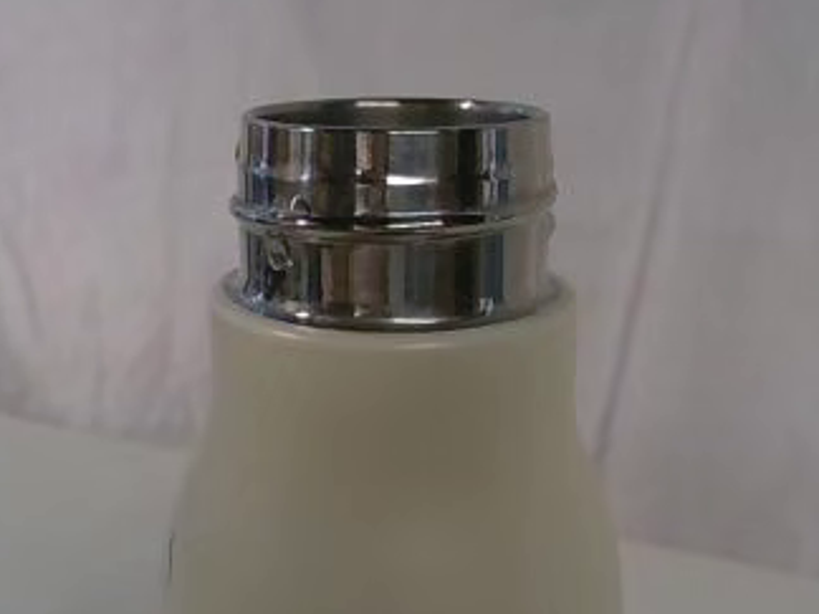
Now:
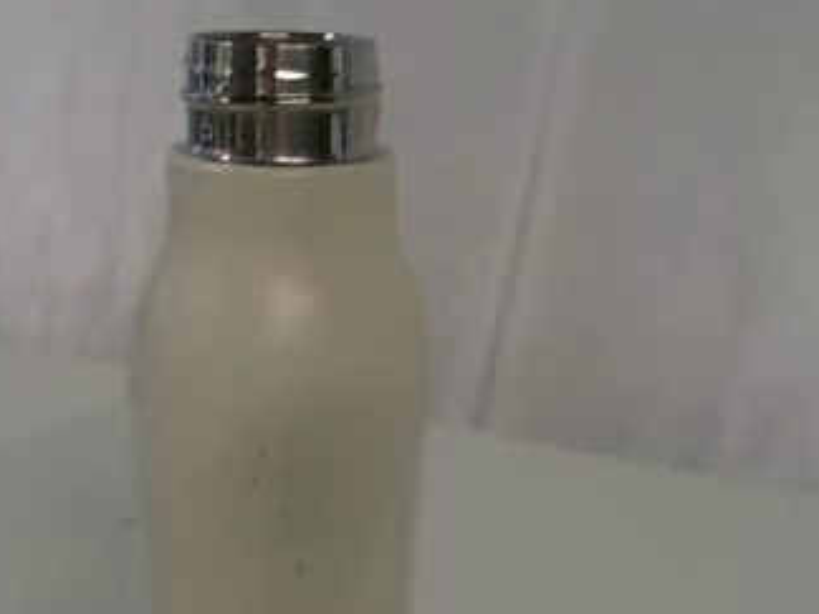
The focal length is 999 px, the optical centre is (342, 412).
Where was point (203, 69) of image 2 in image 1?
[267, 171]
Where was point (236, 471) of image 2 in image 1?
out of view
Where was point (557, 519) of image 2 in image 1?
out of view
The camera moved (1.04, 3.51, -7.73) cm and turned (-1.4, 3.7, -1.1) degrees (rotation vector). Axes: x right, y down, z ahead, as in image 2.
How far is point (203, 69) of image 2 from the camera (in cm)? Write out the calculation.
Match in image 1: (267, 171)
Lens distortion: small
With the camera's turn undone = (267, 171) rotated by (1.4, -3.7, 1.1) degrees = (206, 141)
Parallax in y = 141 - 69 = 72 px
Pixels from centre = 141 - 412 = -271 px
Depth = (focal length * move down - pixels from centre * move ahead) / parallax = (999 * 3.51 - (-271) * (-7.73)) / 72 = (3506.49 - 2094.83) / 72 = 1411.66 / 72 = 19.6 cm
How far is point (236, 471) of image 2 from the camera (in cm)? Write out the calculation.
Match in image 1: out of view, so can't triangulate
Estimated depth: about 20.0 cm
